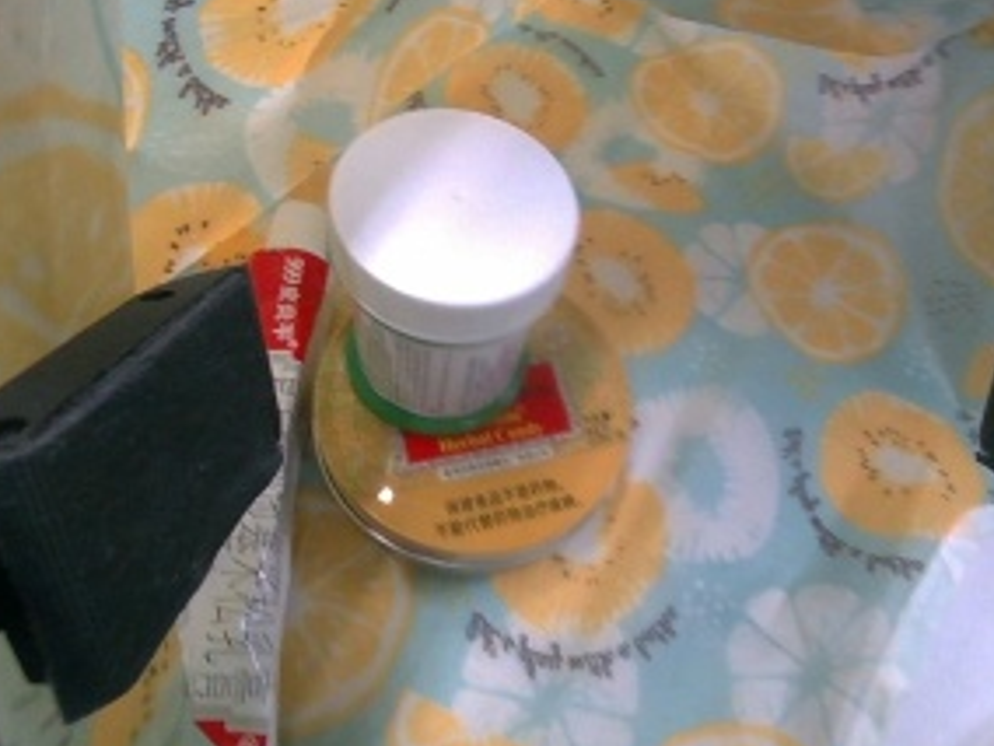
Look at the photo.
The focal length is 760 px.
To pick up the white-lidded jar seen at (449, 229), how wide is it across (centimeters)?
It measures about 3.8 cm.
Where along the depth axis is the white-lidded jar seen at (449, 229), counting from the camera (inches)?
Depth: 4.8 in.
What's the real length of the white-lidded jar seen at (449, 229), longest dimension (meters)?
Approximately 0.060 m.
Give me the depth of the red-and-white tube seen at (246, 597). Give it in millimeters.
Somewhere near 153 mm.
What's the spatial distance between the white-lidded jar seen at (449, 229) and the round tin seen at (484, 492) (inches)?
Estimated: 2.4 in.
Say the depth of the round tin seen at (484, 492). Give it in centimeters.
The round tin seen at (484, 492) sits about 15.8 cm away.
